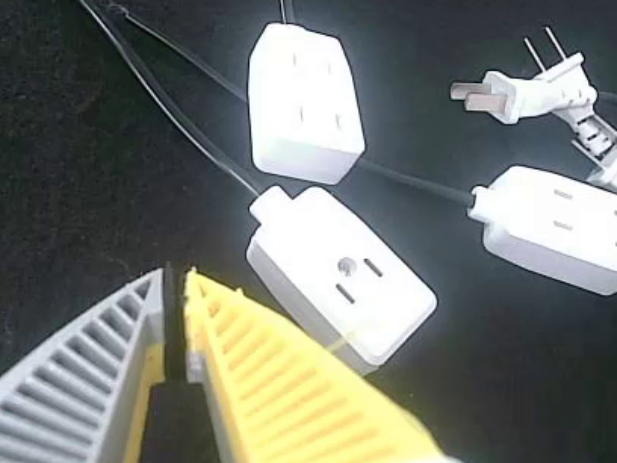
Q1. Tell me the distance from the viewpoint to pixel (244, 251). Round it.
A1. 20 centimeters

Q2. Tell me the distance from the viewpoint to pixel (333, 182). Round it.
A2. 21 centimeters

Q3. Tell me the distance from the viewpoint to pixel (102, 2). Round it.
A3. 21 centimeters

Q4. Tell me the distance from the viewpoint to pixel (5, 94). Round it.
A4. 19 centimeters

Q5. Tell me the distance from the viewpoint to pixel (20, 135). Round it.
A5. 19 centimeters

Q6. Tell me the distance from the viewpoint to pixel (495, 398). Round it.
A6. 21 centimeters

